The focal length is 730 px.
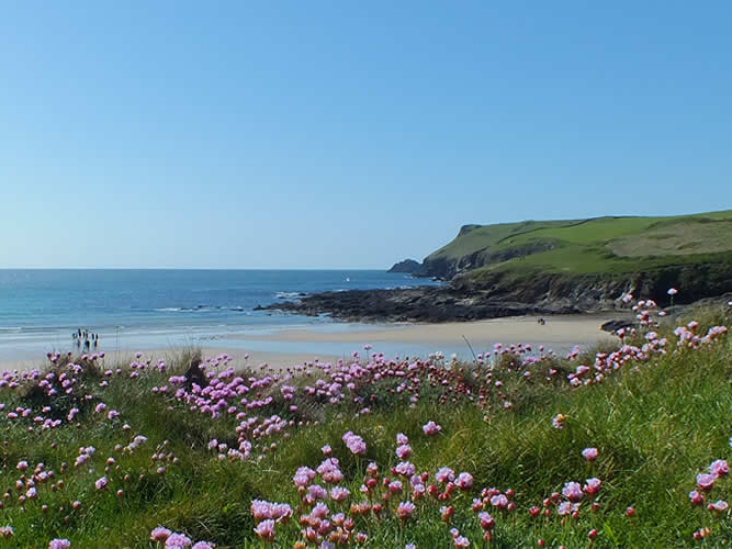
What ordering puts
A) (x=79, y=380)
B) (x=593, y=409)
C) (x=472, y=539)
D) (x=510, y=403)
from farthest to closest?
(x=79, y=380), (x=510, y=403), (x=593, y=409), (x=472, y=539)

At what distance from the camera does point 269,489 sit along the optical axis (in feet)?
15.3

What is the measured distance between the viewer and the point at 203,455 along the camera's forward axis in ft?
20.3

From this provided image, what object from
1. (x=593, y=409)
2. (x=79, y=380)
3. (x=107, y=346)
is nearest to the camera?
(x=593, y=409)

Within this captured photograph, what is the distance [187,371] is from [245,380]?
1243 mm

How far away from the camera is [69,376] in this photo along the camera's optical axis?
849 cm

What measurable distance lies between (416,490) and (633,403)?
2746 mm

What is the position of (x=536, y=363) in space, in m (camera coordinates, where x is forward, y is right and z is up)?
(9.88, 2.26, -1.19)

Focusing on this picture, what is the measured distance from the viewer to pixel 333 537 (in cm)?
290

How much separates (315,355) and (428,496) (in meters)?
24.5

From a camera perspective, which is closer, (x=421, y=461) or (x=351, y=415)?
(x=421, y=461)

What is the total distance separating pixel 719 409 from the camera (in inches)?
195

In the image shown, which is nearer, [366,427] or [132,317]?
[366,427]

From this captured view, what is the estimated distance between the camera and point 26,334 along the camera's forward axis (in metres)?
41.2

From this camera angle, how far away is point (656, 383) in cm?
605

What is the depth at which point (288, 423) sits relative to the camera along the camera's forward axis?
6708mm

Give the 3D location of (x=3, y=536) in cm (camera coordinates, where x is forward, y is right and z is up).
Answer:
(380, -192, -139)

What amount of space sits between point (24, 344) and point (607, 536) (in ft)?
120

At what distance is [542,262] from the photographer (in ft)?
222

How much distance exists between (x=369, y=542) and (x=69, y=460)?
397 centimetres

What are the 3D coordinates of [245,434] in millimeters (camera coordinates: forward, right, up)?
(6790, -1132, -1492)

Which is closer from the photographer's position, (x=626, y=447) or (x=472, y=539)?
(x=472, y=539)

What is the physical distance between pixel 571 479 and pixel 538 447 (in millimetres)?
265
